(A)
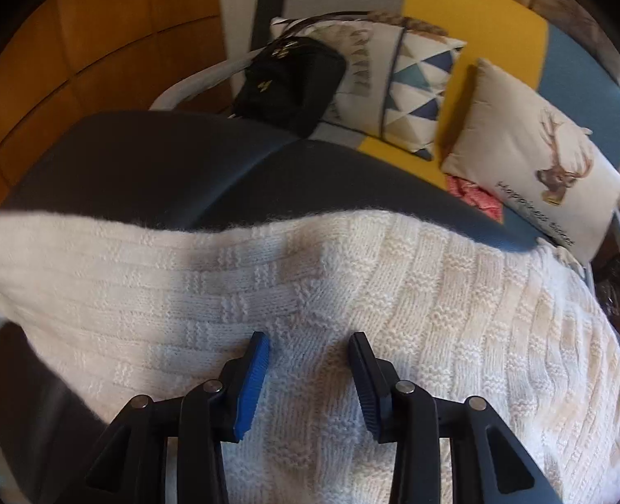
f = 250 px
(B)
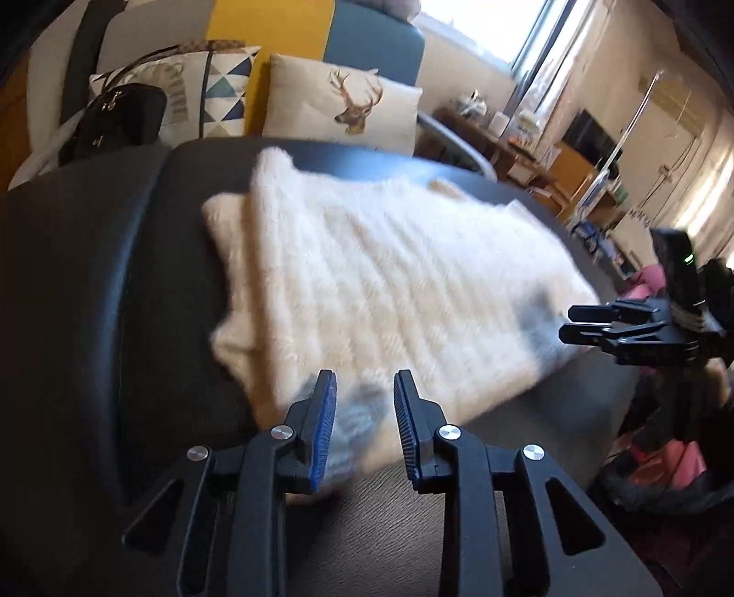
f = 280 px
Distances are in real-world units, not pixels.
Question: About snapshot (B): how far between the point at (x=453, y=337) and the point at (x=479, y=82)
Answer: ~162.5 cm.

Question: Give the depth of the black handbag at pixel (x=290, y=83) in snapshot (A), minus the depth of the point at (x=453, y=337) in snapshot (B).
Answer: 25.9 cm.

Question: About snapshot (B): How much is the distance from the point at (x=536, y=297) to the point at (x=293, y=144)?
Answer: ~37.3 cm.

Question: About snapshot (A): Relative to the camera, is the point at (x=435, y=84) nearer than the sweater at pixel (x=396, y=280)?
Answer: No.

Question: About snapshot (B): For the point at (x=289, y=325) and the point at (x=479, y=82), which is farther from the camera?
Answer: The point at (x=479, y=82).

